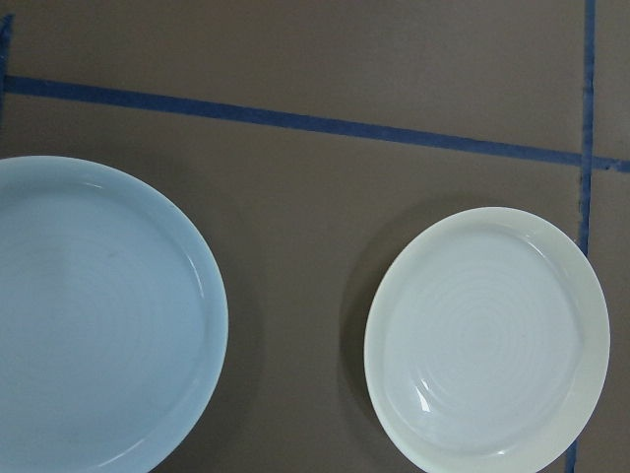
Please estimate how far the spot at (x=241, y=304) lies from the spot at (x=213, y=336). Answer in millimeters. Answer in a sentence.
The direct distance between the spot at (x=241, y=304) and the spot at (x=213, y=336) works out to 25 mm.
The spot at (x=53, y=228) further away than the spot at (x=571, y=131)? Write 1 for yes and 0 for no.
0
I'm trying to figure out if the spot at (x=495, y=358) or the spot at (x=213, y=336) is closer to the camera. Which? Answer in a sentence.
Comparing the spot at (x=495, y=358) with the spot at (x=213, y=336), the nearer to the camera is the spot at (x=213, y=336).
what is distance of the spot at (x=99, y=282) to the camera
Answer in millimeters. Answer in a sentence.
Seen from the camera, the spot at (x=99, y=282) lies at a depth of 250 mm.
I need the actual distance from the spot at (x=495, y=358) to the spot at (x=53, y=228), not the on-screen one. Answer in millimeters. Answer in a sentence.
The distance from the spot at (x=495, y=358) to the spot at (x=53, y=228) is 276 mm.
Am I right that the spot at (x=241, y=304) is closer to the camera than the spot at (x=609, y=439), or not? Write 1 for yes and 0 for no.
1
